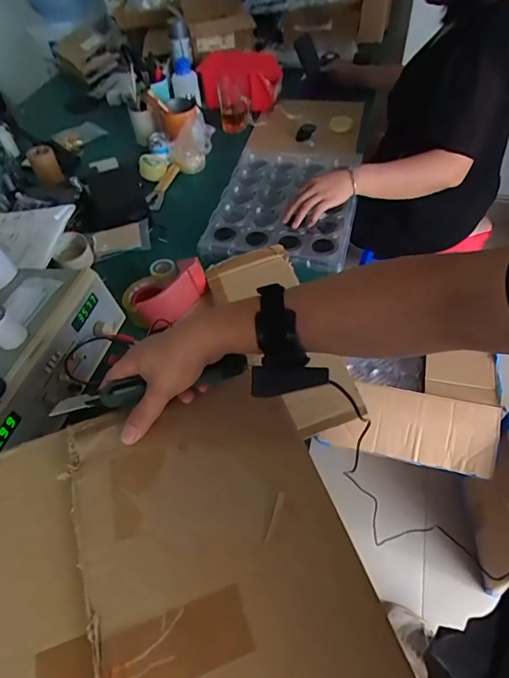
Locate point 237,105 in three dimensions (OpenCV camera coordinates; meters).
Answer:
(-0.046, -0.629, 1.171)

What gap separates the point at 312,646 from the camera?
0.317m

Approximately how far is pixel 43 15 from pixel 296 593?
2069 millimetres

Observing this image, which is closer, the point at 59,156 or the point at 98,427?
the point at 98,427

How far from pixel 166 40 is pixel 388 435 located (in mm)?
1357

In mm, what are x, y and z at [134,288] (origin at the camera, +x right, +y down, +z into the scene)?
(-229, -97, 828)

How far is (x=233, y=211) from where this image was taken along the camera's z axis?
96.7 cm

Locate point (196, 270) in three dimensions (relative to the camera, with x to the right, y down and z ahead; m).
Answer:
(-0.110, -0.130, 0.818)

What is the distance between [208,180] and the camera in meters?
1.121

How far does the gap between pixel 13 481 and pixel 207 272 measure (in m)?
0.535

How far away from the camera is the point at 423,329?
1.150 ft

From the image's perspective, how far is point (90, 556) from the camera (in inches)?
13.60

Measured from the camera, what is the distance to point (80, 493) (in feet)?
1.238

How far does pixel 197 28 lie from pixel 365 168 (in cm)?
82.6

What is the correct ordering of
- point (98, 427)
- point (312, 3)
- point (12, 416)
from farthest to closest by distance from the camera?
point (312, 3) > point (12, 416) > point (98, 427)

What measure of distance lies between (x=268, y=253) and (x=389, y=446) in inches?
21.09

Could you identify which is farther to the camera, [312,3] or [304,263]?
[312,3]

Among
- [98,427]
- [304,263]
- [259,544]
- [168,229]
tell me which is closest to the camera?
[259,544]

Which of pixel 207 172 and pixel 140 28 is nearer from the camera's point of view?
pixel 207 172

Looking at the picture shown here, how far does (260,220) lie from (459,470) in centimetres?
71.4

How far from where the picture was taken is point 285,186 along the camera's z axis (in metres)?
0.983

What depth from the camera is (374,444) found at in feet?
3.351

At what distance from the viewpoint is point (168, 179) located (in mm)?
1107
